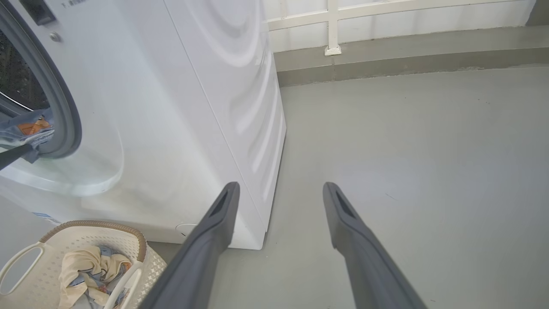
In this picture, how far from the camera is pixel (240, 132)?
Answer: 33 cm
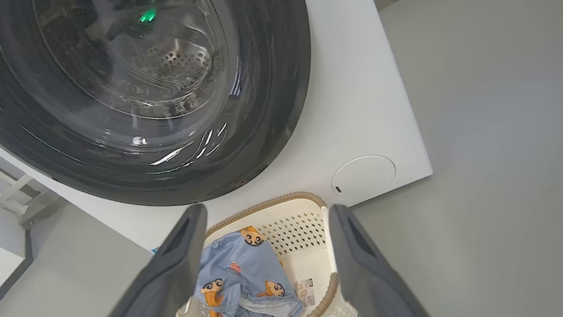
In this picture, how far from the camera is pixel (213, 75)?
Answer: 43 cm
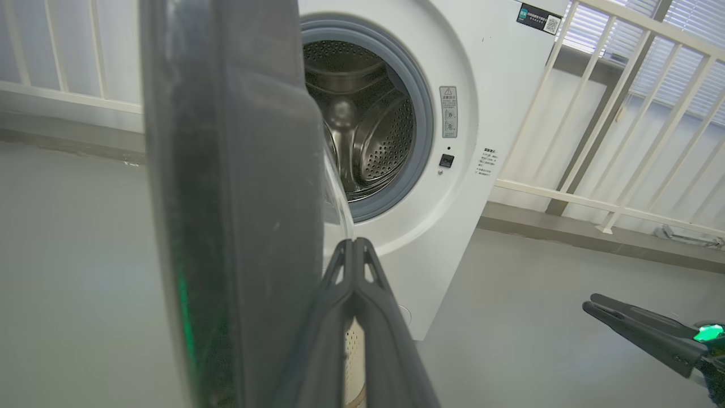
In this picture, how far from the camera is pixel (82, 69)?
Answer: 107 cm
